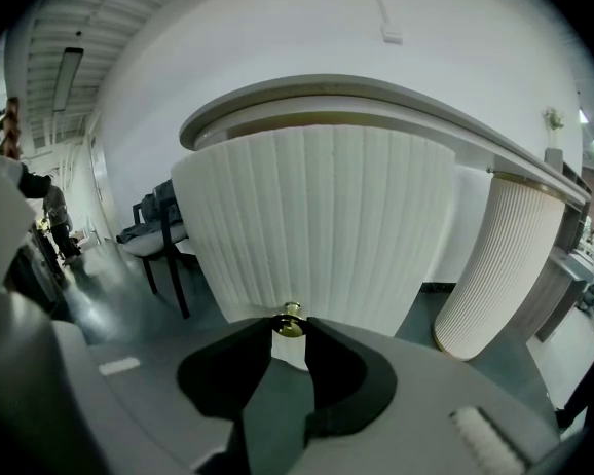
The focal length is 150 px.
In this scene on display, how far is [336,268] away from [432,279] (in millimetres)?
1075

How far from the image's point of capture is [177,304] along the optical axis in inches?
29.56

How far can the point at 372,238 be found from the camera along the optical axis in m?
0.10

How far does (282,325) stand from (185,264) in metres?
1.31

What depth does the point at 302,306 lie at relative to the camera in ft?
0.37

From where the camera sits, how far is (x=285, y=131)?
7.7 centimetres

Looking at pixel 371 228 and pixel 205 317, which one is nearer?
pixel 371 228

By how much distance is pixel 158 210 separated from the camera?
79.0cm

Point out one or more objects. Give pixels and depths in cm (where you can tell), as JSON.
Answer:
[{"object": "drawer", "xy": [319, 219]}, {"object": "small brass knob", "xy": [288, 318], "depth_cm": 10.1}]

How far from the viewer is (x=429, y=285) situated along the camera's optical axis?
77.4 cm

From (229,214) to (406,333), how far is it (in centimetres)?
90.5

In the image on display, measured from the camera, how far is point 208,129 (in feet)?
0.48

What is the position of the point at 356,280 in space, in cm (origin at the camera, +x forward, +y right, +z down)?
(10.6, 4.3, 3.1)

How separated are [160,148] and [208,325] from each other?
124.2 centimetres

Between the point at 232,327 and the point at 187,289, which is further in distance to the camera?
the point at 187,289

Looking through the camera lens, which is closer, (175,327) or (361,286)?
(361,286)

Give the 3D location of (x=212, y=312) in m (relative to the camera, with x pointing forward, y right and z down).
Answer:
(0.726, -0.462, 0.408)

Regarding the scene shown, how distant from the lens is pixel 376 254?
0.333 ft
